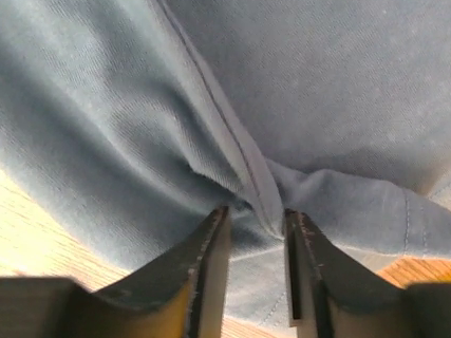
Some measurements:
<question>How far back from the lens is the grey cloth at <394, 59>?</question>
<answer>13.5 cm</answer>
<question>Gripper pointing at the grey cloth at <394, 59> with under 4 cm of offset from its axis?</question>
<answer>no</answer>
